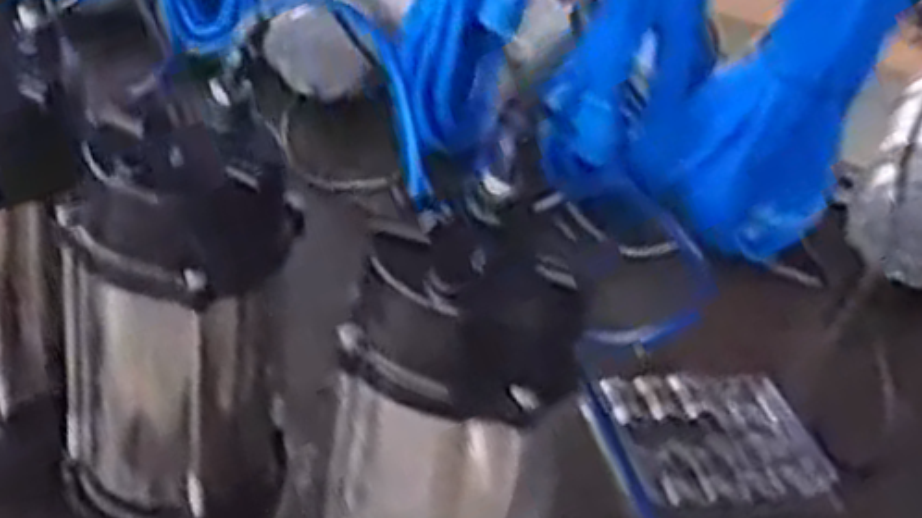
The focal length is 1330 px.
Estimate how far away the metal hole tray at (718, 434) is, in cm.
106.7
